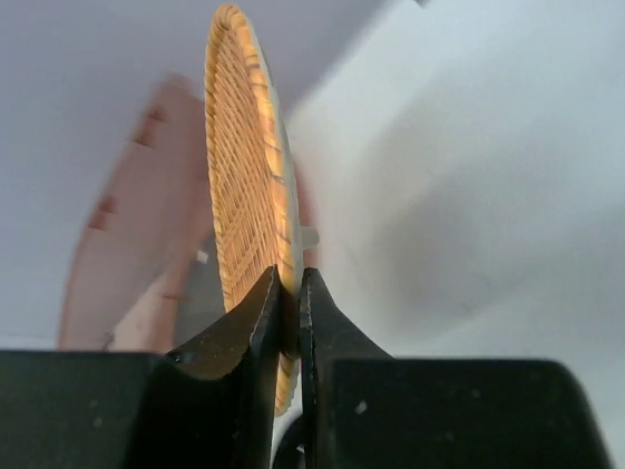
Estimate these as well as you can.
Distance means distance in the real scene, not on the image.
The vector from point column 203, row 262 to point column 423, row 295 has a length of 17.2 cm.
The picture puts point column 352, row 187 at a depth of 40.2 cm.
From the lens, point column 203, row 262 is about 34.8 cm away.
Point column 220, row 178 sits 25.3 cm from the camera.
